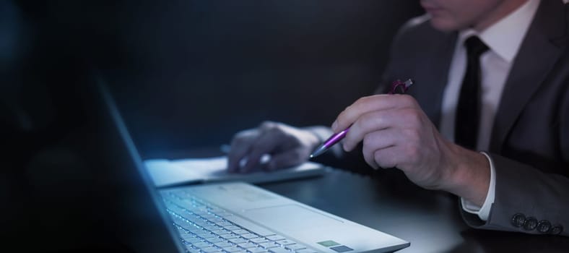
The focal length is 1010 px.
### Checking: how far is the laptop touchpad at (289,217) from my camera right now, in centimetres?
I'd say 102.8 cm.

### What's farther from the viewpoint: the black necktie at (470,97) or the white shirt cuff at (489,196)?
My answer is the black necktie.

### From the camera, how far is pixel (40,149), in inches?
Approximately 31.5 in.

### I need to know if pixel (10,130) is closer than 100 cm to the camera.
Yes.

